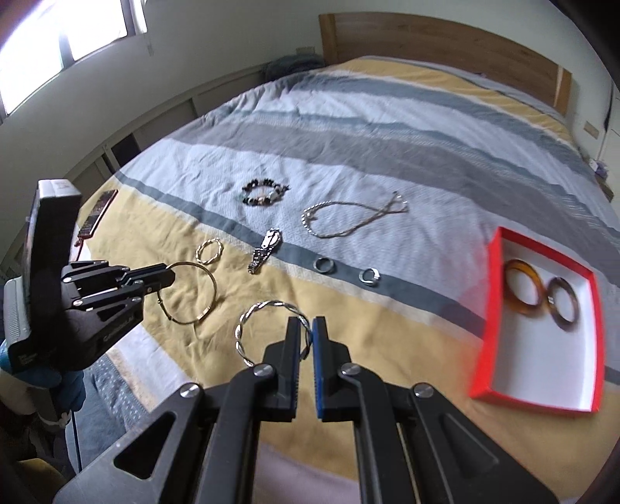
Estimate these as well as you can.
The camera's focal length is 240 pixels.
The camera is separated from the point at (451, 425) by 46 mm.
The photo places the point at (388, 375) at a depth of 175 mm.
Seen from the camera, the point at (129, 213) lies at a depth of 372 mm.
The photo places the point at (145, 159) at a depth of 527 mm.
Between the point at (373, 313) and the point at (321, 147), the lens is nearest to the point at (373, 313).
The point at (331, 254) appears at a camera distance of 267 mm.
